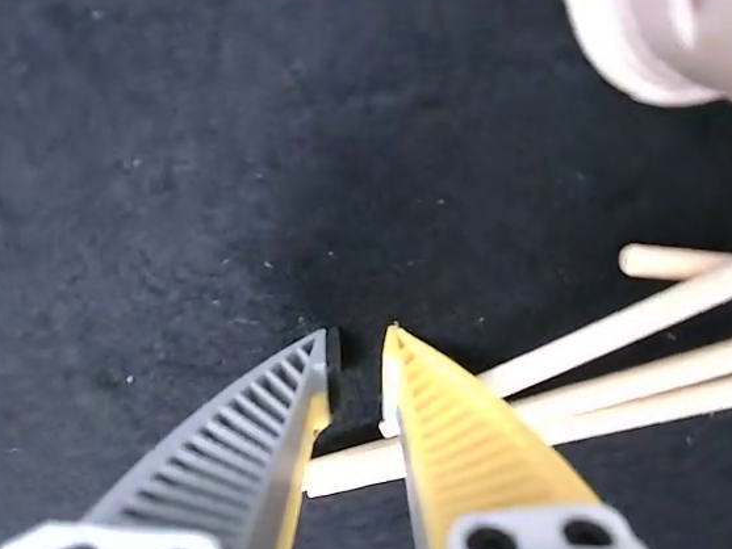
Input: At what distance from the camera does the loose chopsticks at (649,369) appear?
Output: 120 millimetres.
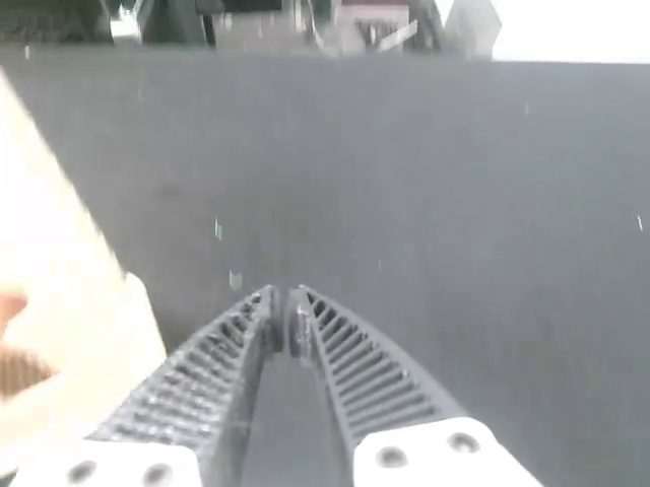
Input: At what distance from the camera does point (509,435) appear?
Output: 218 millimetres.
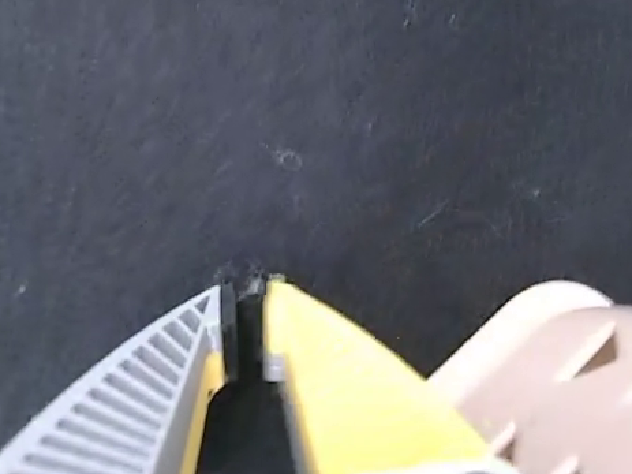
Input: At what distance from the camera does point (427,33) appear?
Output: 131 millimetres.
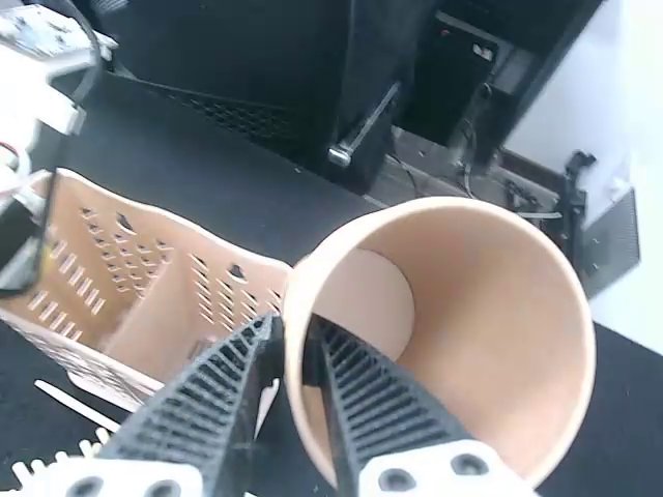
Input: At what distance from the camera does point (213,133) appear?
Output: 490 millimetres.
